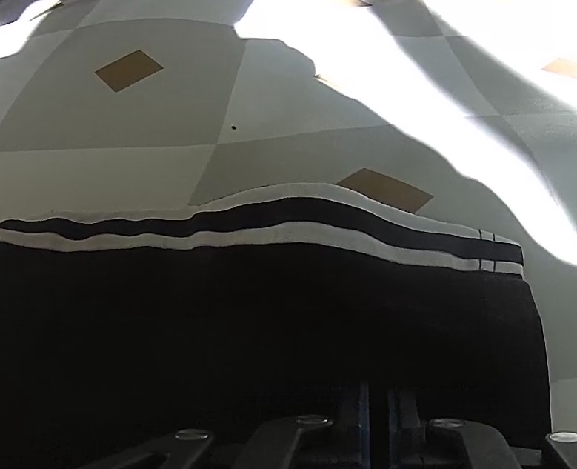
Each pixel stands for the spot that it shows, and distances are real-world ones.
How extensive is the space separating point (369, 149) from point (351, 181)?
0.04 metres

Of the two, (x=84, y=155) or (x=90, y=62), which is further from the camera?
(x=90, y=62)

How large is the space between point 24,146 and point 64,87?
74 mm

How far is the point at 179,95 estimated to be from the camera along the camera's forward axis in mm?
390

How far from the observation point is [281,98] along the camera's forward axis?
0.39m

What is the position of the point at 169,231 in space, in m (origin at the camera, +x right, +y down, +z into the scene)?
(-0.053, -0.002, 0.244)

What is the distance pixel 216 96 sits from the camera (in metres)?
0.39

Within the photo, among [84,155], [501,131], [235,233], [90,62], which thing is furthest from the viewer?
[90,62]

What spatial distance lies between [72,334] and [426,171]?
180 millimetres

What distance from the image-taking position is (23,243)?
25.1 cm

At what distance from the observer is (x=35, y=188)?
31.9cm

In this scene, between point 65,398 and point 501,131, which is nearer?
point 65,398

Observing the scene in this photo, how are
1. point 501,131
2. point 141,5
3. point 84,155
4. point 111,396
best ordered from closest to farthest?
1. point 111,396
2. point 501,131
3. point 84,155
4. point 141,5

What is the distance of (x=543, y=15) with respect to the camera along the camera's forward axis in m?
0.48

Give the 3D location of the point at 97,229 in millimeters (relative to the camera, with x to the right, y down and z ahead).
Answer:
(-93, -3, 256)

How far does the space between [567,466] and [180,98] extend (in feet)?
1.20

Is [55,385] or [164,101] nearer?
[55,385]

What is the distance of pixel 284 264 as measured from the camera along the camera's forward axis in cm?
20.3

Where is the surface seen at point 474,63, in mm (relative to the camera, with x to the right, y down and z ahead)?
(149, -143, 420)

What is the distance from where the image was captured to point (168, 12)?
0.50 meters

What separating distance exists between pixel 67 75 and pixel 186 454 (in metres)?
0.41

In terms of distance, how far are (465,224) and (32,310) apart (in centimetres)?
19.1

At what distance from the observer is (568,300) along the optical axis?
201mm
